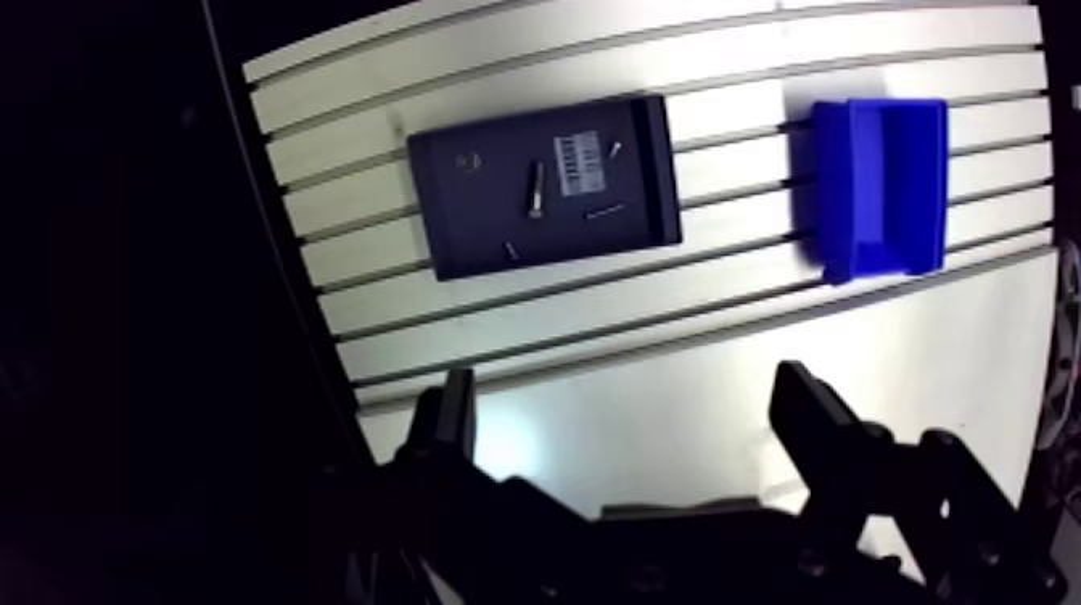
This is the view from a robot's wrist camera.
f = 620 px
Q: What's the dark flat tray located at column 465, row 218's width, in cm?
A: 12.9 centimetres or so.
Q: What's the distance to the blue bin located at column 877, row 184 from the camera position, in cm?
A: It's roughly 50.0 centimetres from the lens.
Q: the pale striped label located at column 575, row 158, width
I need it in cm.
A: My estimate is 3.8 centimetres.
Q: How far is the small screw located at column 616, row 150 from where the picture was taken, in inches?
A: Roughly 19.5 inches.
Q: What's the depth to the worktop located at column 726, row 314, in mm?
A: 554 millimetres.
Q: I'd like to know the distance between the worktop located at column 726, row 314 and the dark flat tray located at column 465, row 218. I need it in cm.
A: approx 25.5 centimetres
